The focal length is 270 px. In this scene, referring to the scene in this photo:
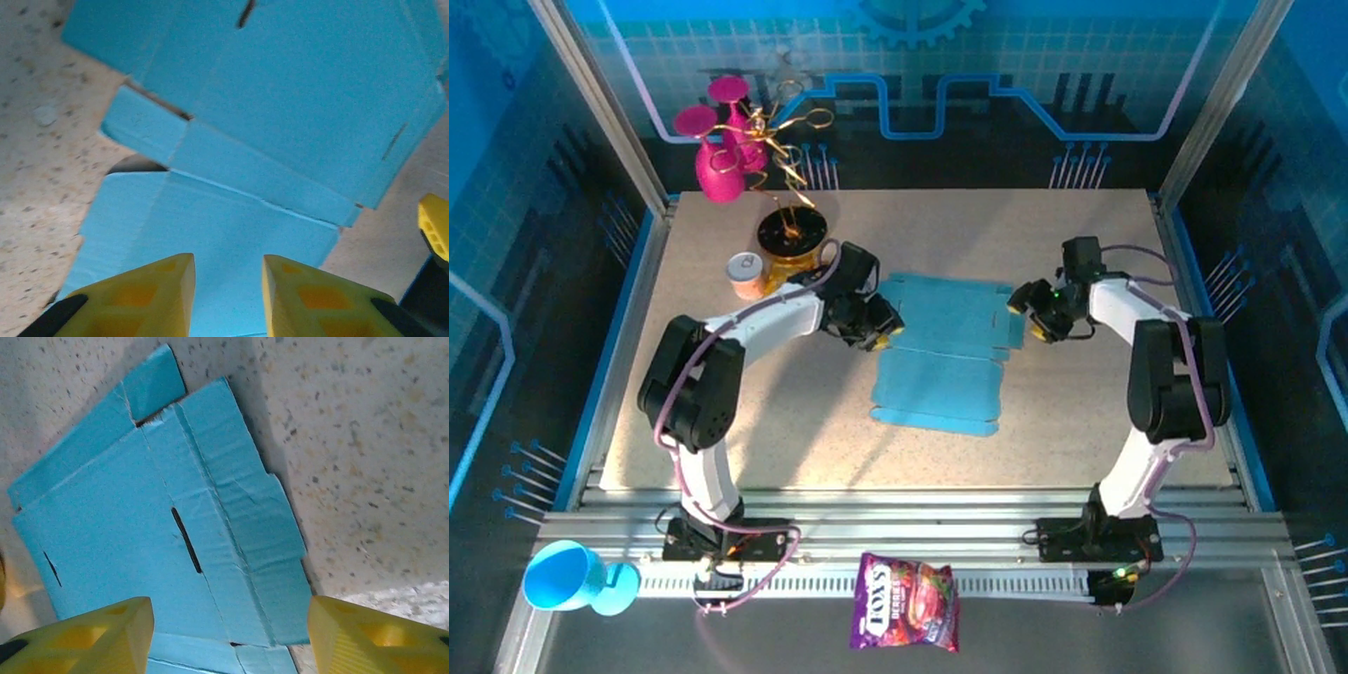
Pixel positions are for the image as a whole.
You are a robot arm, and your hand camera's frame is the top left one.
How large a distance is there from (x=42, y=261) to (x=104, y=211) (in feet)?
0.114

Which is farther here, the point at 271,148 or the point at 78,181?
the point at 271,148

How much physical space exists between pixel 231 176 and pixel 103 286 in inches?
4.18

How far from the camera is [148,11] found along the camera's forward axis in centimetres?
10.5

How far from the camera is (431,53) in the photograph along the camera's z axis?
22.4 cm

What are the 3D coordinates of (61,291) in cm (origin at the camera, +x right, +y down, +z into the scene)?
(-8.2, 6.2, 13.6)

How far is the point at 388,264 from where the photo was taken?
40.4 centimetres

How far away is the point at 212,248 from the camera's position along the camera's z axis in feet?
0.599

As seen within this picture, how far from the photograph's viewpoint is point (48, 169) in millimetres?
110

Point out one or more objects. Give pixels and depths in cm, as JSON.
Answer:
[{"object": "paper box", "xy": [281, 105], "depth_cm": 16.1}]

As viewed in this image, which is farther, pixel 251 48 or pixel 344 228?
pixel 344 228

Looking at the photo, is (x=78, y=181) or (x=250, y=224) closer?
(x=78, y=181)

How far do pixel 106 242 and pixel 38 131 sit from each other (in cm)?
6.3

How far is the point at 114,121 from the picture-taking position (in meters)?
0.116

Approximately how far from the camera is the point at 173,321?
0.207 ft

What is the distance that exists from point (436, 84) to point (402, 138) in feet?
0.185

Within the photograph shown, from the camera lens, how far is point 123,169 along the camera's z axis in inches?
4.99

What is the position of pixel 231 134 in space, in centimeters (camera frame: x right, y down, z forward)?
(0.4, -1.9, 15.2)
